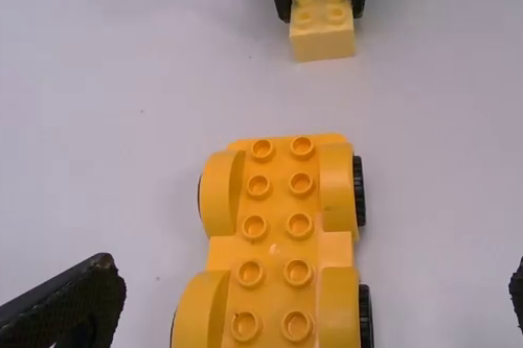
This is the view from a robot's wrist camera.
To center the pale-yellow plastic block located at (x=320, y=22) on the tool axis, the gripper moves 0.1in to the right and 1.2in up.
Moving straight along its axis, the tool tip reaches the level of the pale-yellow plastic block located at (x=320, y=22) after 5.4in.
